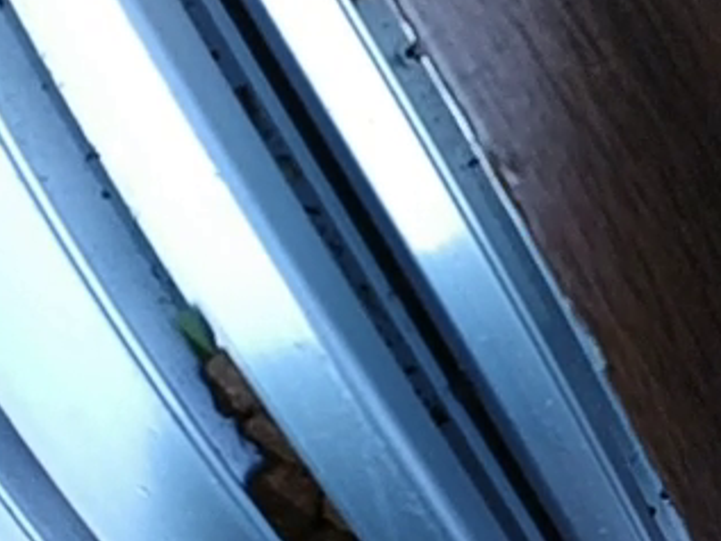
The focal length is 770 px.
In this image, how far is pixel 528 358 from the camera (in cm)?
6.8

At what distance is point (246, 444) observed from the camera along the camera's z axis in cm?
7.8

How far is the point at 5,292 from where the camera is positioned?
7.5 cm

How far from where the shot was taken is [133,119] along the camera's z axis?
6.8 cm

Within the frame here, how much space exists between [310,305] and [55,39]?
0.035 metres

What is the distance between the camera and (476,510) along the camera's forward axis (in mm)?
75

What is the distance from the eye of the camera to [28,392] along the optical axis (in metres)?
0.078

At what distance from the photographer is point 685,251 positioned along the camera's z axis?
61 millimetres

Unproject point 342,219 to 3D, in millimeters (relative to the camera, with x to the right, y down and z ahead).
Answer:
(-2, -5, 70)

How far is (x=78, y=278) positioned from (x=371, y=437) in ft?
0.108

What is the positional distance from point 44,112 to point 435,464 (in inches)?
2.01

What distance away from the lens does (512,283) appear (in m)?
0.066

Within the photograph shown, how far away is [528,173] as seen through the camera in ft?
0.205

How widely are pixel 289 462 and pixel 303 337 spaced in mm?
16

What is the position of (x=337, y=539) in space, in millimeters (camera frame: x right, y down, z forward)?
(-3, 29, 79)

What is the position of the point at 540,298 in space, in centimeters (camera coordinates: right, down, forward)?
(1.6, 0.2, 6.6)

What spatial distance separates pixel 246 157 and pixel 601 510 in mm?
48
